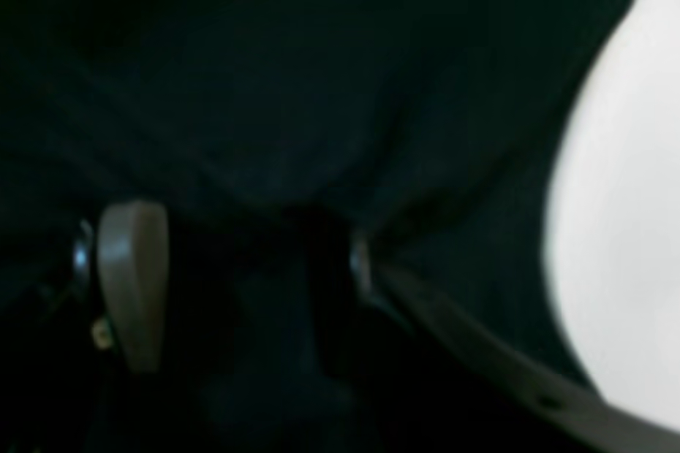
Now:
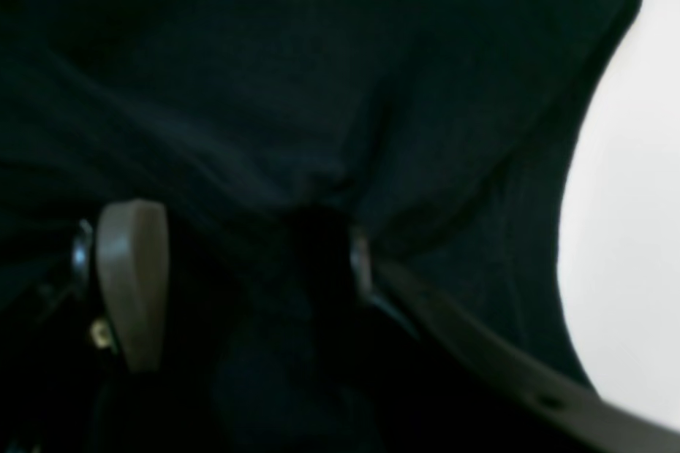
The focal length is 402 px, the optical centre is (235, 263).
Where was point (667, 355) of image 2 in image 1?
out of view
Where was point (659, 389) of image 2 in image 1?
out of view
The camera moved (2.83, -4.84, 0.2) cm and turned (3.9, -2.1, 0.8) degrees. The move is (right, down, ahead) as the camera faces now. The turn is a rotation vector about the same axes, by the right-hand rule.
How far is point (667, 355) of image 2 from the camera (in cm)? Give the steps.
Match in image 1: out of view, so can't triangulate
Estimated depth ≈ 13.4 cm
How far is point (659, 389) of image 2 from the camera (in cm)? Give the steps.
Match in image 1: out of view, so can't triangulate
Estimated depth ≈ 13.5 cm
